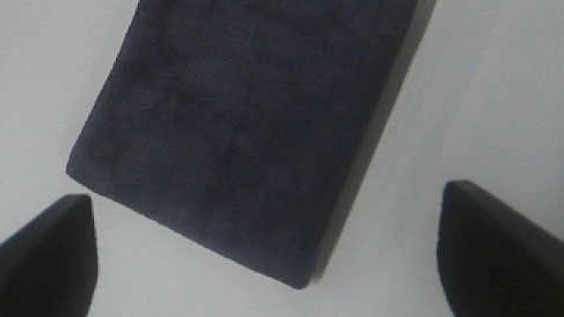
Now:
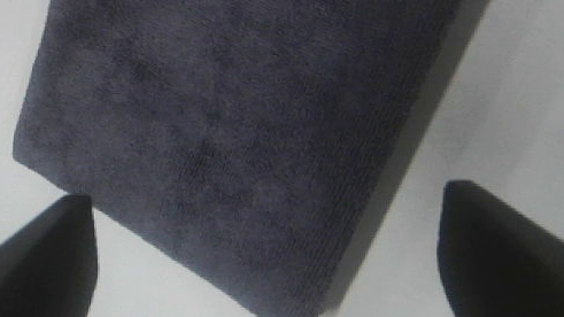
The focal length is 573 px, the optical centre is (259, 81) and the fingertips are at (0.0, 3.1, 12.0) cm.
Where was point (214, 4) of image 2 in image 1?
[244, 50]
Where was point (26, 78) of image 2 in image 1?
[90, 106]
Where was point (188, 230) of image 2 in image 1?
[215, 212]
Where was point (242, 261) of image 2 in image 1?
[258, 228]
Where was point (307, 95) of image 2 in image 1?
[307, 104]
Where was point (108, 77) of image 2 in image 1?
[159, 102]
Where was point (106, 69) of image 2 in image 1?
[157, 97]
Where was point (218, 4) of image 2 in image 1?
[247, 50]
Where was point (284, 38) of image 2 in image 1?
[292, 69]
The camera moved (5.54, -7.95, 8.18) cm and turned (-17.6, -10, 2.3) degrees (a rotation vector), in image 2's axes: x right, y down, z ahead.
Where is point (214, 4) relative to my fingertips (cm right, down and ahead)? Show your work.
Same point in image 1: (244, 50)
Lens distortion: small
Without the rotation = (244, 50) rotated by (17.6, 10, -2.3) degrees = (343, -139)
Disparity in y = -139 - 4 = -143 px
Pixels from centre = -139 - 81 = -220 px
Depth = (focal length * move down - pixels from centre * move ahead) / disparity = (573 * (-7.95) - (-220) * 8.18) / (-143) = (-4555.35 - (-1799.6)) / (-143) = -2755.75 / (-143) = 19.3 cm
Right of the camera = (x - centre x) * depth / focal length = (214 - 259) * 19.3 / 573 = -1.5 cm
Down from the camera = (y - centre y) * depth / focal length = (4 - 81) * 19.3 / 573 = -2.6 cm
Offset = (right, down, depth) - fingertips = (-1.5, -2.6, 19.3) - (0.0, 3.1, 12.0) = (-1.5, -5.7, 7.3) cm
If I closed now, would that point be between the fingertips? no
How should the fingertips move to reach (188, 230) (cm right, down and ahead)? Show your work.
Same point in image 1: (215, 212)
Lens distortion: small
Without the rotation = (215, 212) rotated by (17.6, 10, -2.3) degrees = (318, 33)
Disparity in y = 33 - 230 = -197 px
Pixels from centre = 33 - 81 = -48 px
Depth = (focal length * move down - pixels from centre * move ahead) / disparity = (573 * (-7.95) - (-48) * 8.18) / (-197) = (-4555.35 - (-392.64)) / (-197) = -4162.71 / (-197) = 21.1 cm
Right of the camera = (x - centre x) * depth / focal length = (188 - 259) * 21.1 / 573 = -2.6 cm
Down from the camera = (y - centre y) * depth / focal length = (230 - 81) * 21.1 / 573 = 5.5 cm
Offset = (right, down, depth) - fingertips = (-2.6, 5.5, 21.1) - (0.0, 3.1, 12.0) = (-2.6, 2.4, 9.1) cm
If I closed now, would that point be between the fingertips? no
